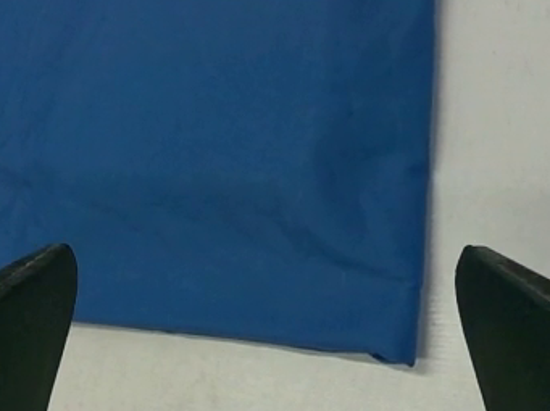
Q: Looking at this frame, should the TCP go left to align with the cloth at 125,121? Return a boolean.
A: True
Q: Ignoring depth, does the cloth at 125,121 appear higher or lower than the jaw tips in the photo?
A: Higher.
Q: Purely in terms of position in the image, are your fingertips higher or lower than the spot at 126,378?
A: Higher.
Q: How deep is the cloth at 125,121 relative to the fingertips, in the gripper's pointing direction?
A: About 319 millimeters.
